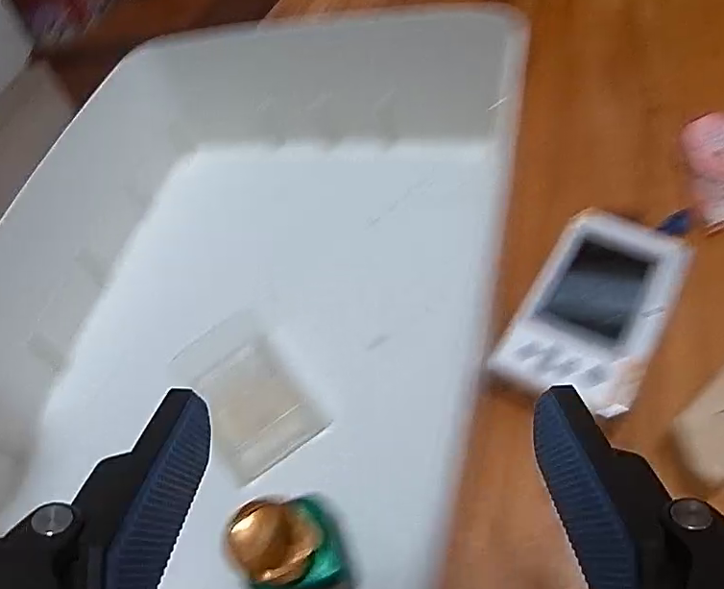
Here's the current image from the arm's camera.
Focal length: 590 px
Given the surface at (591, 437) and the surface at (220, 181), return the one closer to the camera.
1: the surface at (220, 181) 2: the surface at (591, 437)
2
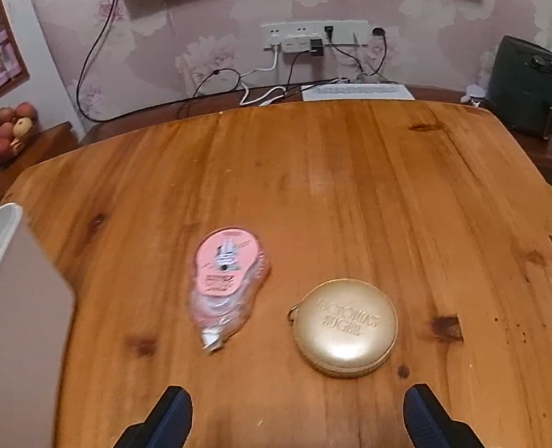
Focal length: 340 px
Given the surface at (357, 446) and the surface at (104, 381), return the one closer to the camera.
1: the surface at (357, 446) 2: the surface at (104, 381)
1
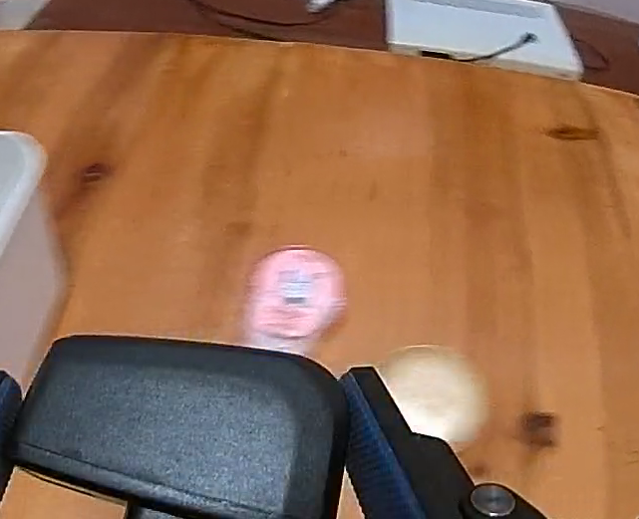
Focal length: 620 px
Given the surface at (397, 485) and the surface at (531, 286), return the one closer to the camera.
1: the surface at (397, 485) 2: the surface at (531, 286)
1
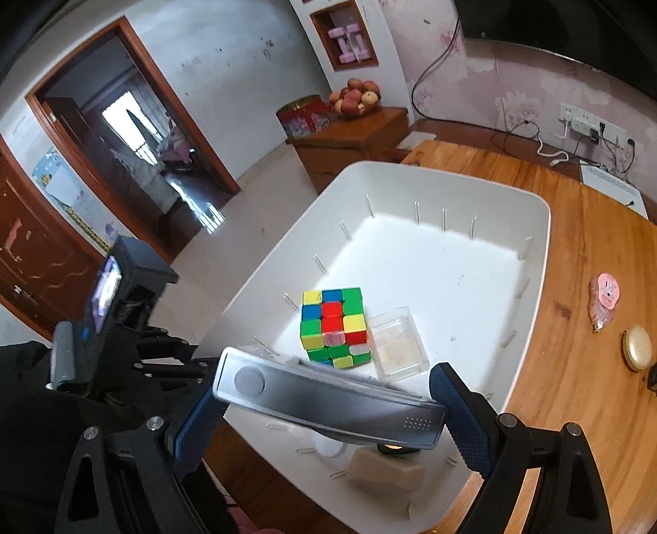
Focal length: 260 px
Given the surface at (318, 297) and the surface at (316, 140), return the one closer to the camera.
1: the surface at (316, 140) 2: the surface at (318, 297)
2
